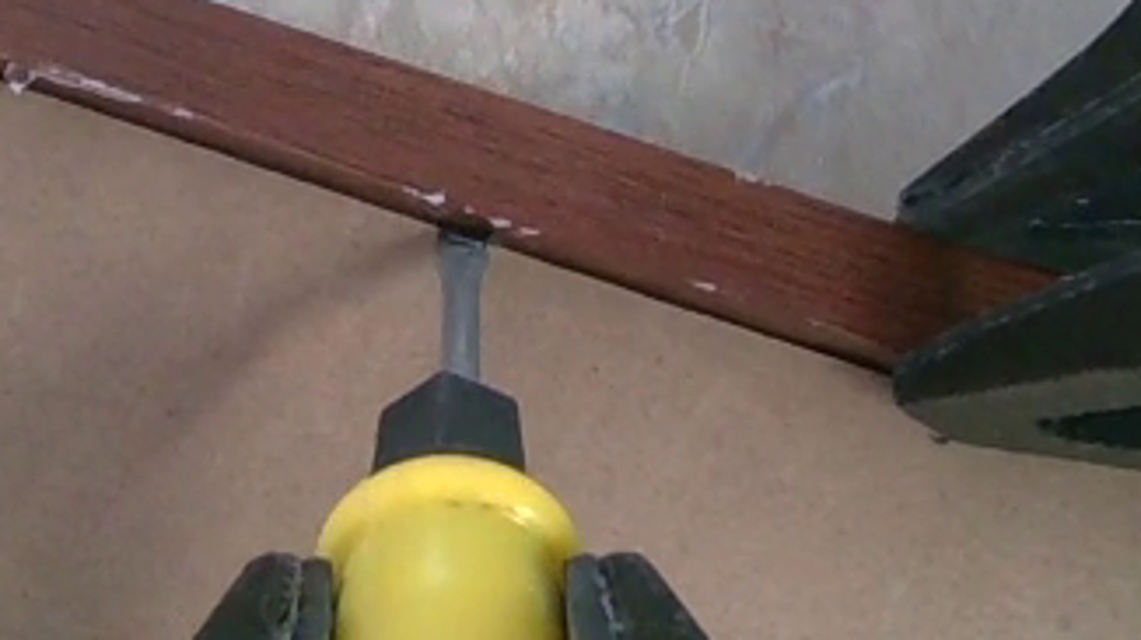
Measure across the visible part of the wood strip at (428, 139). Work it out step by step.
Actual span ≈ 1.6 cm
Endpoints: (404, 212), (447, 83)
Apparent span = √((447 - 404)² + (212 - 83)²) = 136 px
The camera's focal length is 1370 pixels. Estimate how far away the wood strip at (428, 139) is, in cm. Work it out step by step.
Distance = focal length · actual span / apparent span = 1370 · 1.6 / 136 = 16.1 cm
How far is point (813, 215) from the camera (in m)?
0.159
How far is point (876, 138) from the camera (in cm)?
18.6
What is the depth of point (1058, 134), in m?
0.137
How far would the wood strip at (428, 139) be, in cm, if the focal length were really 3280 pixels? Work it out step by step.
Distance = focal length · actual span / apparent span = 3280 · 1.6 / 136 = 38.6 cm
